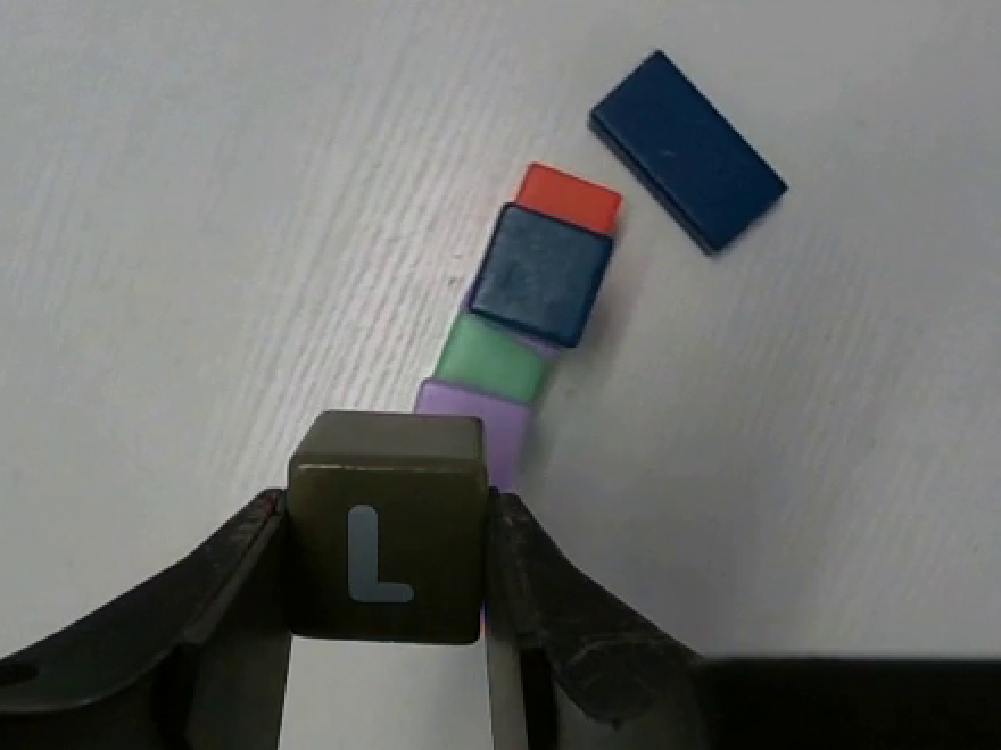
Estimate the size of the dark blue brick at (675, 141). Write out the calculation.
Physical span ≈ 5.9 cm
Endpoints: (621, 83), (749, 221)
Apparent span = √((749 - 621)² + (221 - 83)²) = 188 px
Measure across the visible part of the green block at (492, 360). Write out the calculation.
Physical span ≈ 3.1 cm
Endpoints: (447, 344), (543, 380)
Apparent span = √((543 - 447)² + (380 - 344)²) = 103 px
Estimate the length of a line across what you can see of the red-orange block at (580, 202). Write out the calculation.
Physical span ≈ 3.0 cm
Endpoints: (522, 182), (616, 215)
Apparent span = √((616 - 522)² + (215 - 182)²) = 100 px
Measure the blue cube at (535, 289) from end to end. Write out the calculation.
Physical span ≈ 2.9 cm
Endpoints: (521, 330), (560, 221)
Apparent span = √((560 - 521)² + (330 - 221)²) = 116 px
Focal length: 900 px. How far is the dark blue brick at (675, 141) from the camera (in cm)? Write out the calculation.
Depth = focal length · physical span / apparent span = 900 · 5.9 / 188 = 28.2 cm
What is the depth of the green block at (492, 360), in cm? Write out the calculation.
Depth = focal length · physical span / apparent span = 900 · 3.1 / 103 = 27.1 cm
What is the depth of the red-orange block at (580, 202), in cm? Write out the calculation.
Depth = focal length · physical span / apparent span = 900 · 3.0 / 100 = 27.0 cm
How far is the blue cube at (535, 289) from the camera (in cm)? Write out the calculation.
Depth = focal length · physical span / apparent span = 900 · 2.9 / 116 = 22.5 cm
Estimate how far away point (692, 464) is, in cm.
29.2
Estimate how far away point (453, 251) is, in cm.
29.9
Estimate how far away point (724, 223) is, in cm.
27.6
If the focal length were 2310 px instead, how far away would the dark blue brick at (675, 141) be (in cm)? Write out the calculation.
Depth = focal length · physical span / apparent span = 2310 · 5.9 / 188 = 72.5 cm
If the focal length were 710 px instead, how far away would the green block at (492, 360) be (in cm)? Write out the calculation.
Depth = focal length · physical span / apparent span = 710 · 3.1 / 103 = 21.4 cm
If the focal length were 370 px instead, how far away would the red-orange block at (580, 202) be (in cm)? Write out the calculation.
Depth = focal length · physical span / apparent span = 370 · 3.0 / 100 = 11.1 cm
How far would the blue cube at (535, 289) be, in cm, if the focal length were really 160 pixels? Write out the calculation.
Depth = focal length · physical span / apparent span = 160 · 2.9 / 116 = 4.0 cm
